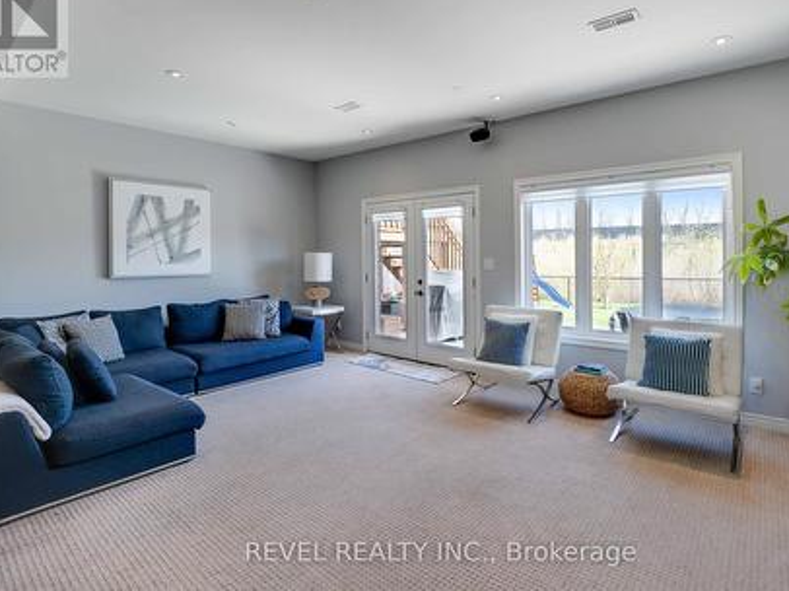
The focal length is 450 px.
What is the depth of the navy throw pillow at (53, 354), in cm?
310.7
